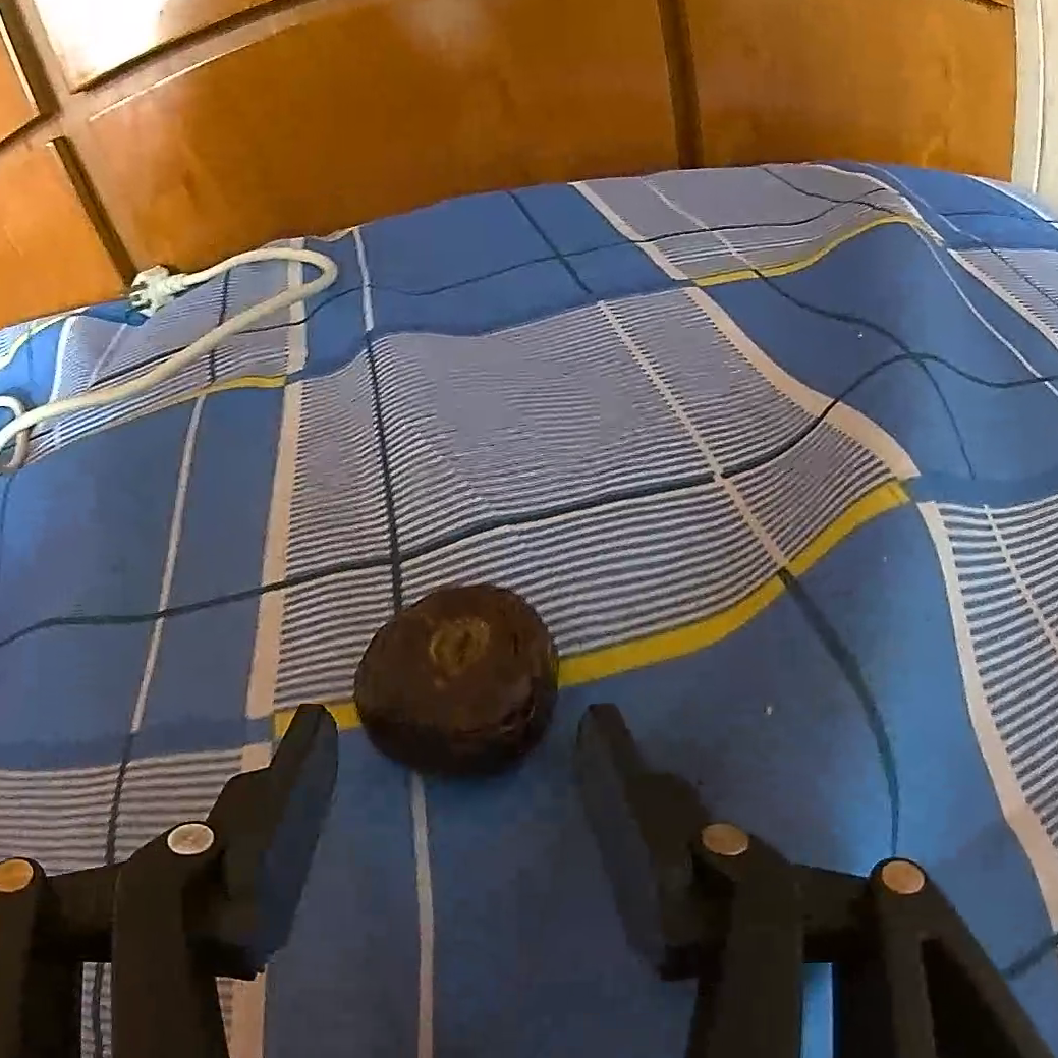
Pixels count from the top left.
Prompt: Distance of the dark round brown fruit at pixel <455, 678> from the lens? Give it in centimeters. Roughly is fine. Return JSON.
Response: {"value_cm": 12}

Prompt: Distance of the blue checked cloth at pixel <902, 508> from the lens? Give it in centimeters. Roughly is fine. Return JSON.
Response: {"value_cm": 14}

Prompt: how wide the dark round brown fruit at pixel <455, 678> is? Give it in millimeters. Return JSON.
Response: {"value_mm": 41}

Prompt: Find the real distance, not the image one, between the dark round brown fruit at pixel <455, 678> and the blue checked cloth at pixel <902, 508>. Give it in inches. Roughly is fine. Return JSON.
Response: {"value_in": 5}

